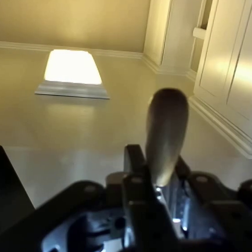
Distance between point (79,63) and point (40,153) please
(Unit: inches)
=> roughly 70.5 in
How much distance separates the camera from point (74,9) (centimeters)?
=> roughly 396.9 cm
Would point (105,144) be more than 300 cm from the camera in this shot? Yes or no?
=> no
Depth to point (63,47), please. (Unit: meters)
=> roughly 4.109 m
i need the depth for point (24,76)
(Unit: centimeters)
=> roughly 277.1 cm
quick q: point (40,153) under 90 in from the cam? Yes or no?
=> yes
